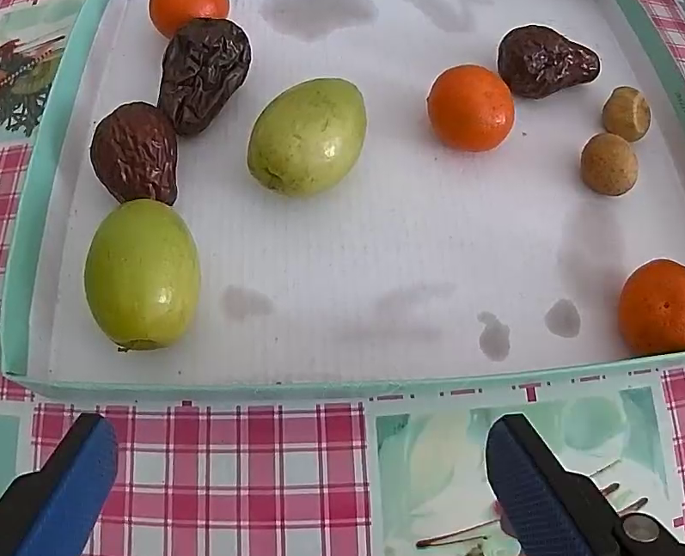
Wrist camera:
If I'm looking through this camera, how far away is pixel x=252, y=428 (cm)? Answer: 17.5
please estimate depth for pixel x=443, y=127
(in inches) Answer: 8.2
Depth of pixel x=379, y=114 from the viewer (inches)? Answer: 8.9
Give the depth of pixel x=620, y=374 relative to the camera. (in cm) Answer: 18.6
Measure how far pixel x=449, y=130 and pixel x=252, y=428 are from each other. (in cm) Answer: 13.7
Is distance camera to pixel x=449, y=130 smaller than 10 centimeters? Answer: No
